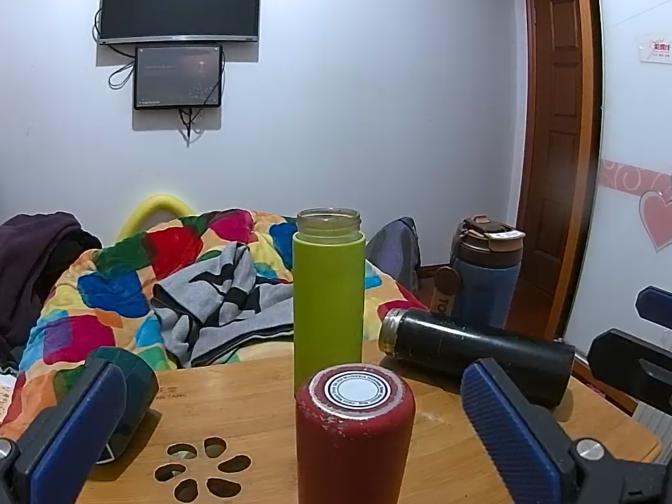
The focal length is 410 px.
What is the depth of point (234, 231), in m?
1.026
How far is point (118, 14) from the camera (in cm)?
150.9
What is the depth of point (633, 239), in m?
1.110
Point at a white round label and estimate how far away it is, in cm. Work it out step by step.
Location: (347, 388)
Opposite edges: (325, 385), (388, 394)
Size in the image = √((388 − 325)² + (394 − 385)²) = 64 px
True size ≈ 3.1 cm
Distance from the camera = focal length × true size ÷ size in the image = 410 × 3.1 ÷ 64 = 19.9 cm
